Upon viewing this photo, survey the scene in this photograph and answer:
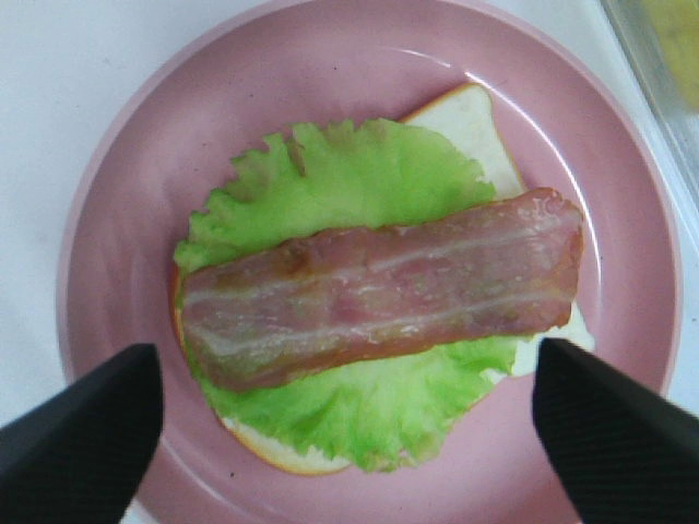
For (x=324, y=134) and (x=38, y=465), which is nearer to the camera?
(x=38, y=465)

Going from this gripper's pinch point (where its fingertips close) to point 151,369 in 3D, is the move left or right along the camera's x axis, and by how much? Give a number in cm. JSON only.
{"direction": "left", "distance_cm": 3.7}

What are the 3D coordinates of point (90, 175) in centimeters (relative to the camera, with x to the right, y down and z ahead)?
(-7.5, -1.8, 15.9)

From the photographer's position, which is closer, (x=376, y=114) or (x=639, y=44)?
(x=376, y=114)

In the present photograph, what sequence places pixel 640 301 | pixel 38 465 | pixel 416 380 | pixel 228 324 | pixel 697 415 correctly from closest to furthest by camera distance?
pixel 38 465 < pixel 228 324 < pixel 416 380 < pixel 640 301 < pixel 697 415

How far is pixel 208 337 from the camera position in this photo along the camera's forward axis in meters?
0.160

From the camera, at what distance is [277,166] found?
0.168 metres

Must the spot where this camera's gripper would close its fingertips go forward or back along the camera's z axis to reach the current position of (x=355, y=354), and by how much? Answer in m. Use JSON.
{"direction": "forward", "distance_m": 0.042}

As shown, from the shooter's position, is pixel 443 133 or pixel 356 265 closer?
pixel 356 265

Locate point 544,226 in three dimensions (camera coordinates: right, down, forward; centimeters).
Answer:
(6.0, -0.4, 16.4)

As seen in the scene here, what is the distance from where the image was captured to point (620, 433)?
0.082m

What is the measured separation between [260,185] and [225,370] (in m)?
0.057

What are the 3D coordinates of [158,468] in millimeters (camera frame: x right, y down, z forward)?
(-33, 40, 95)

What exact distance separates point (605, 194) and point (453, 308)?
0.087 m

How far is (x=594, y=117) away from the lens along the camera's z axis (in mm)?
192

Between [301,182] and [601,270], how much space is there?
0.125 meters

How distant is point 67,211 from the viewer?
18.6 cm

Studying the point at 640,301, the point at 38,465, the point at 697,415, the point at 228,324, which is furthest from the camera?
the point at 697,415

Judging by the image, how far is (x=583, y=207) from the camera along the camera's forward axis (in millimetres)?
209

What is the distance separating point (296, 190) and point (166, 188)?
0.044 metres

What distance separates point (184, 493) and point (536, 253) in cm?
13.7

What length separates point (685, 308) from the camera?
9.20 inches

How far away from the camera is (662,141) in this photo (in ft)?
0.745

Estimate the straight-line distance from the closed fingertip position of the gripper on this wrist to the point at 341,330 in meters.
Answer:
0.039

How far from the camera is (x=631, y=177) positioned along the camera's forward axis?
0.644 ft

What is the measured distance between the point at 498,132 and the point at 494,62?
2.4 cm

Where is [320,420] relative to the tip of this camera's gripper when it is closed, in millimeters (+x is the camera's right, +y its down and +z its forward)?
(-9, 28, 57)
